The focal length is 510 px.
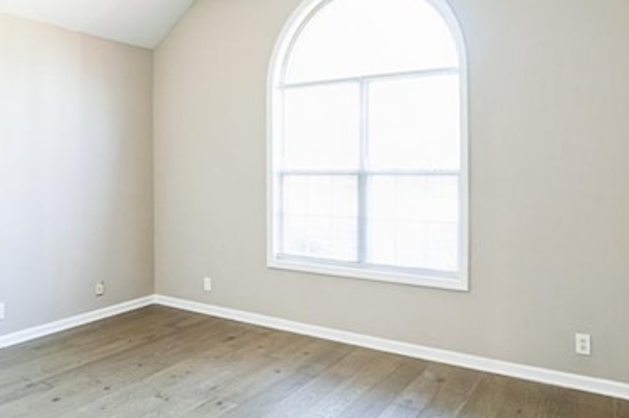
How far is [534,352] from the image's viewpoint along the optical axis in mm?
3410

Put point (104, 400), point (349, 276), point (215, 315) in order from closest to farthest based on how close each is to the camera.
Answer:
point (104, 400) < point (349, 276) < point (215, 315)

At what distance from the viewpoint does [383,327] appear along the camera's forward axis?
13.0 ft

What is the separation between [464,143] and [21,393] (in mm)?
3297

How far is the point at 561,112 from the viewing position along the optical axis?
125 inches

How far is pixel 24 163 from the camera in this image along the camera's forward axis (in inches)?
163

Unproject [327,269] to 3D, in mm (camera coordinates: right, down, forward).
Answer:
(102, 474, 4205)

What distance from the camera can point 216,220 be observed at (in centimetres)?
479

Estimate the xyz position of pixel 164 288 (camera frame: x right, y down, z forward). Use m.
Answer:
(-1.53, 0.78, 5.25)

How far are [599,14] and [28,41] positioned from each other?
4.27m

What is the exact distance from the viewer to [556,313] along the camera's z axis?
332 centimetres

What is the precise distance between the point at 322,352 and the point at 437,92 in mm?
2127

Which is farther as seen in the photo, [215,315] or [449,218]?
[215,315]

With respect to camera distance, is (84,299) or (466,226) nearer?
(466,226)

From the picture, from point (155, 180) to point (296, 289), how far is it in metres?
1.96

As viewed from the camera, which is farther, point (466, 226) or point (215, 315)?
point (215, 315)

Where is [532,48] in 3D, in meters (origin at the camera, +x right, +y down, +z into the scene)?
(1.42, -1.05, 3.22)

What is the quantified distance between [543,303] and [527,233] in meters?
0.45

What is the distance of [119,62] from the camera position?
480cm

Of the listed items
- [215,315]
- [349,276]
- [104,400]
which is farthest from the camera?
[215,315]

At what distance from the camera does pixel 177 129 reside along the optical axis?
498 cm

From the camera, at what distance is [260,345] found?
13.4 feet

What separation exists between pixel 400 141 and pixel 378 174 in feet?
1.01
